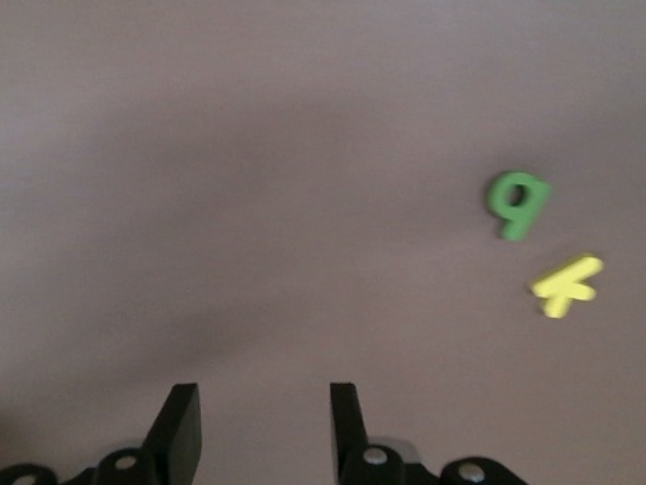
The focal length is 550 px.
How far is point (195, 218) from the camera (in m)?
0.279
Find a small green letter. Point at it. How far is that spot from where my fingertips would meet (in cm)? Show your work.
Where the fingertips would meet: pixel (263, 409), depth ~ 16.4 cm
Small green letter: pixel (516, 198), depth ~ 27.0 cm
Ahead = object depth - fingertip depth = 27.0 - 16.4 = 10.6 cm
Right of the fingertips ~ 11.9 cm
Down from the fingertips ~ -6.6 cm
Total distance = sqrt(ahead**2 + right**2 + down**2) = sqrt(10.6**2 + 11.9**2 + (-6.6)**2) = 17.2 cm
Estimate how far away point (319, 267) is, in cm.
28.5
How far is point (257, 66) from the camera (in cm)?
25.8
